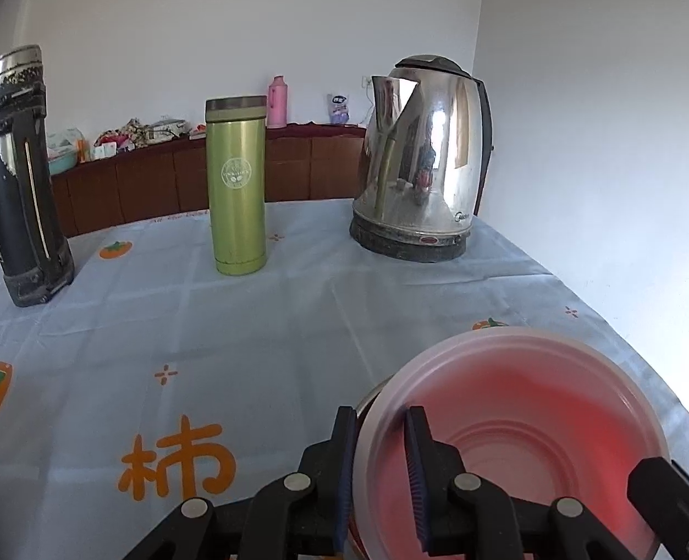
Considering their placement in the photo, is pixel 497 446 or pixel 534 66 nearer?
pixel 497 446

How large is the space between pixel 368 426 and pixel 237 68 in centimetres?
242.5

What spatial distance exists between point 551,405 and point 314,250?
0.33 meters

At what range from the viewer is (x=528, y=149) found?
173.8 cm

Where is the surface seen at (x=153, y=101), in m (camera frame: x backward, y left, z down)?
(-1.824, 1.329, -1.273)

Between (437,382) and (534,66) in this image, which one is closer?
(437,382)

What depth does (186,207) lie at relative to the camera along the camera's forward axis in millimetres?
1909

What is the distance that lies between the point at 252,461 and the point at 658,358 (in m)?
1.62

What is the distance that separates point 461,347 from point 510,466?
0.208ft

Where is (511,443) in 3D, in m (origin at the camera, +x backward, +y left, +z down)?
(-0.125, -0.074, 0.071)

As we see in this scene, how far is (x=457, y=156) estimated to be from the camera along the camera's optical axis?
364 millimetres

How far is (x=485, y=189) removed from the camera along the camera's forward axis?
7.254 ft

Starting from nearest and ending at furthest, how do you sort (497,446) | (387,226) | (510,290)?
1. (497,446)
2. (510,290)
3. (387,226)

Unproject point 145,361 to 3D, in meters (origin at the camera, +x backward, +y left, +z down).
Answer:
(-0.238, 0.165, 0.060)

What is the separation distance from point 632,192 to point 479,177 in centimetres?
132.1

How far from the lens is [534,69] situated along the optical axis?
1531 mm

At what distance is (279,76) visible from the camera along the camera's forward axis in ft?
6.21

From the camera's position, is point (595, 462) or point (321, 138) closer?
point (595, 462)

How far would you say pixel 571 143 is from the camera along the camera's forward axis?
139.8 centimetres

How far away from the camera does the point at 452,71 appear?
0.32 m

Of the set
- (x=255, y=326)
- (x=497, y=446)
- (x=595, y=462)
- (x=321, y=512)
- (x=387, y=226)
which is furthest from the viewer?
(x=387, y=226)

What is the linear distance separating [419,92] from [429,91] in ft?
0.04

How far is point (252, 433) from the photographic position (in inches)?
7.49
